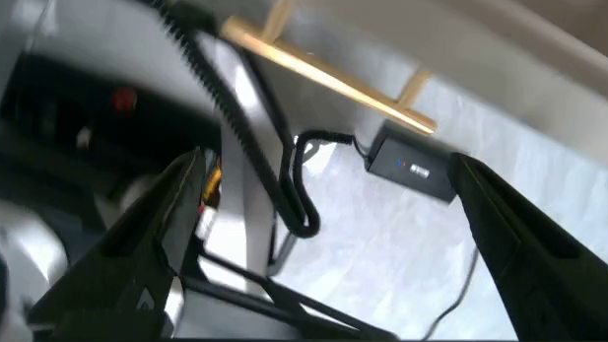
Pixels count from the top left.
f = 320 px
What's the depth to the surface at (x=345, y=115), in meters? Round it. 0.62 meters
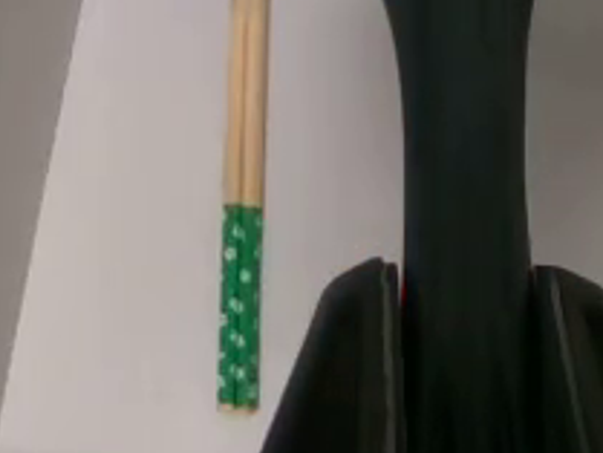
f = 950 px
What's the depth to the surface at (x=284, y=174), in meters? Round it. 0.35 meters
